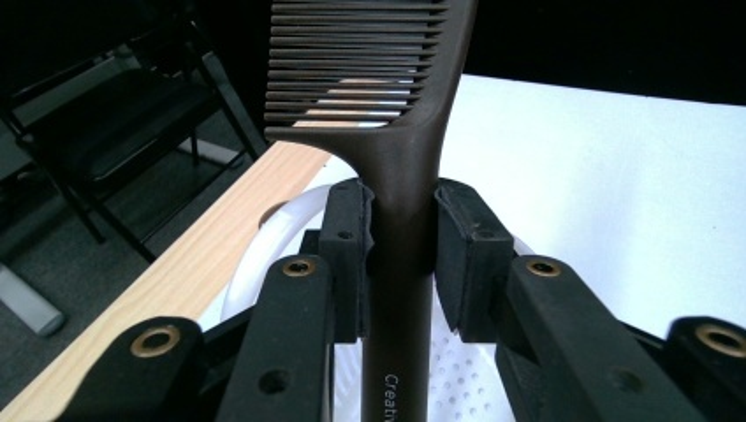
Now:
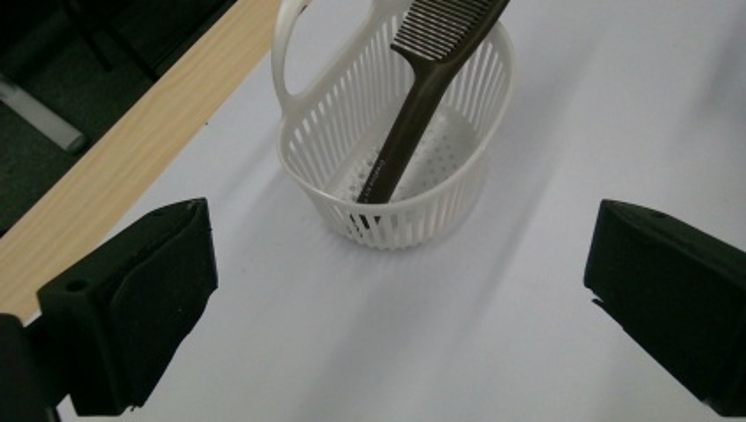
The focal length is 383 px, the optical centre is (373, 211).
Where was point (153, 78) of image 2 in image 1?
[146, 254]
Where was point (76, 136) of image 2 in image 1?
[53, 316]
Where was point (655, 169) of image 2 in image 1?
out of view
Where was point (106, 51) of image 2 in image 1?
[102, 225]
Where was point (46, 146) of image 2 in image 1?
[17, 330]
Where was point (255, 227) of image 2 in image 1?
out of view
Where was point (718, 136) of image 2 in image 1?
out of view
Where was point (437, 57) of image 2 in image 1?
moved
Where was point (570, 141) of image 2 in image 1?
hidden
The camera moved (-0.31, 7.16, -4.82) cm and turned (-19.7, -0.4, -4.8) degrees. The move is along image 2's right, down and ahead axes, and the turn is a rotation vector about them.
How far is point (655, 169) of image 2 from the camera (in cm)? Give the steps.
Same point in image 1: out of view, so can't triangulate
Depth by eye ≈ 26.1 cm
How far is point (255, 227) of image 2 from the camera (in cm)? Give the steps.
Same point in image 1: out of view, so can't triangulate
Depth by eye ≈ 27.3 cm
